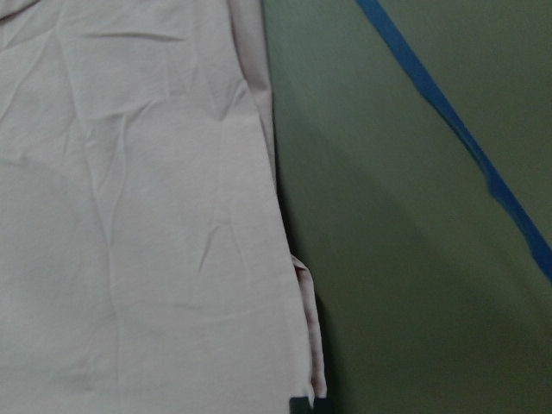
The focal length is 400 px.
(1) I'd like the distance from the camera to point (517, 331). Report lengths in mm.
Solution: Depth: 205 millimetres.
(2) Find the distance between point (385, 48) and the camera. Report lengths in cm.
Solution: Roughly 22.3 centimetres.
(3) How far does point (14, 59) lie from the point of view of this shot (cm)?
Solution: Point (14, 59) sits about 25.6 centimetres away.
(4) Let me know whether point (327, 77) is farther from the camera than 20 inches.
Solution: No
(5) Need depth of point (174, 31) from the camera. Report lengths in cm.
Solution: 24.2 centimetres.
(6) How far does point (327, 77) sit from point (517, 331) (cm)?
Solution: Around 16.9 centimetres, point to point.
